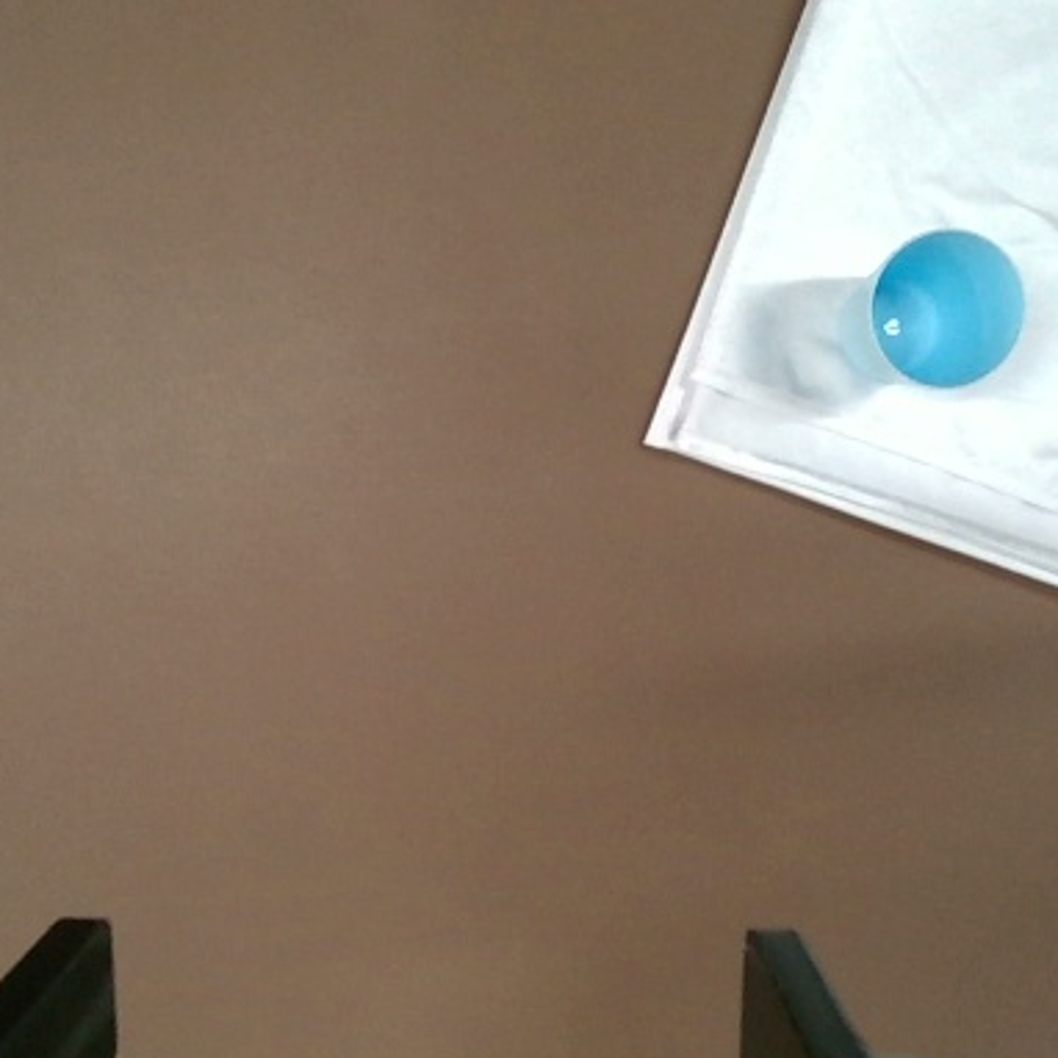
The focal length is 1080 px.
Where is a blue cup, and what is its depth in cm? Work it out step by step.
Pixel: (948, 297)
Opposite edges: (893, 255), (999, 361)
Size in pixels = √((999 - 893)² + (361 - 255)²) = 150 px
Actual size ≈ 7.5 cm
Depth = focal length × actual size / size in pixels = 1080 × 7.5 / 150 = 54.0 cm
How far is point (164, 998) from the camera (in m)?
0.65
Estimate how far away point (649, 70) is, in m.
0.58
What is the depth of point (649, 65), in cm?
58.5
